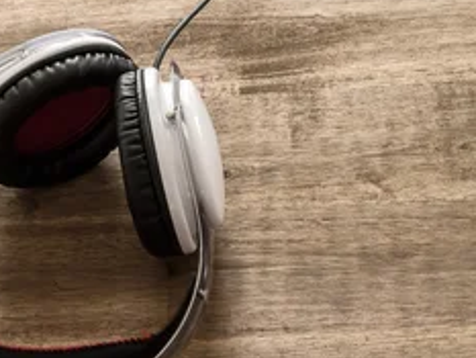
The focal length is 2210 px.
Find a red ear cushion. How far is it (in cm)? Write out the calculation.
Pixel: (141, 170)
Edges: (123, 76), (162, 256)
Size in the image = sqrt((162 - 123)^2 + (256 - 76)^2) = 184 px
True size: about 8.5 cm
Distance = focal length * true size / size in the image = 2210 * 8.5 / 184 = 102.1 cm
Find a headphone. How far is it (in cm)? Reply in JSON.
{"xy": [50, 148], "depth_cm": 110.3}
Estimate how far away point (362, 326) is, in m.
1.044
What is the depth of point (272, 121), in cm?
113.4
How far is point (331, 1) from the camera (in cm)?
119.0
